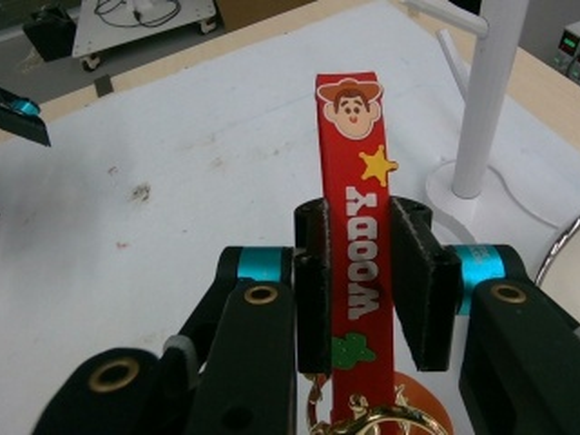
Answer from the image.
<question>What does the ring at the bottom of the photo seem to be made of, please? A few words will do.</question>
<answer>Shiny gold-coloured metal</answer>
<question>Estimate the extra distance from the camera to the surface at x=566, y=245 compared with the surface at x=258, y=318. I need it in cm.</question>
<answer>Behind the surface at x=258, y=318, at a greater camera distance, sits the surface at x=566, y=245, by 9.8 cm.</answer>
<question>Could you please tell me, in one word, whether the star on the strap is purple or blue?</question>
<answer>Yellow</answer>
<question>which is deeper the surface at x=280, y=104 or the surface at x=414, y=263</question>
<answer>Ranking the surface at x=280, y=104 and the surface at x=414, y=263 by depth, the farther comes out as the surface at x=280, y=104.</answer>
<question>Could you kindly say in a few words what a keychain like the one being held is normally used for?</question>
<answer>Holding keys together</answer>
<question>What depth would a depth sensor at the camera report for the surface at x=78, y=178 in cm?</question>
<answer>The z-distance from the camera to the surface at x=78, y=178 is 39.7 cm.</answer>
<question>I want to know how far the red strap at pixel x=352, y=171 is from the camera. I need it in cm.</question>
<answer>The distance from the camera to the red strap at pixel x=352, y=171 is 10.6 cm.</answer>
